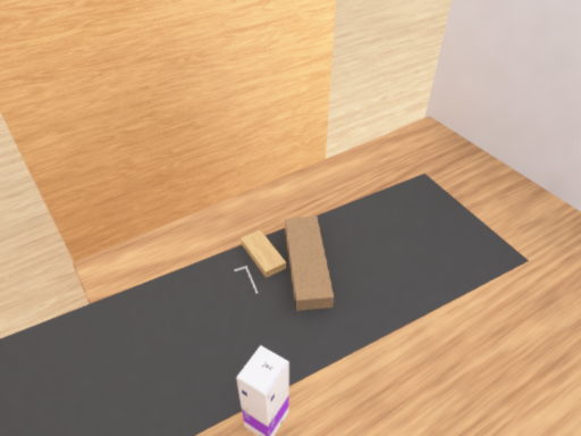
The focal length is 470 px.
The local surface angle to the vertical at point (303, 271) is 90 degrees.
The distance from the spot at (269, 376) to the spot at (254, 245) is 0.273 m.
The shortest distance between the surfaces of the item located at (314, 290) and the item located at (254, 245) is 0.006 m.
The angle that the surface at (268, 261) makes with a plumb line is 89 degrees.
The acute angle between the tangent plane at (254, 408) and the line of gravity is 0 degrees.
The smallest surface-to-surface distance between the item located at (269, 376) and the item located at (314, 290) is 0.122 m.
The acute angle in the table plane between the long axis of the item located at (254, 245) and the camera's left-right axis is 59 degrees.
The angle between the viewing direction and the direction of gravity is 46 degrees.
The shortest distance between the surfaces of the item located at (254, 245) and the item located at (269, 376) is 0.171 m.
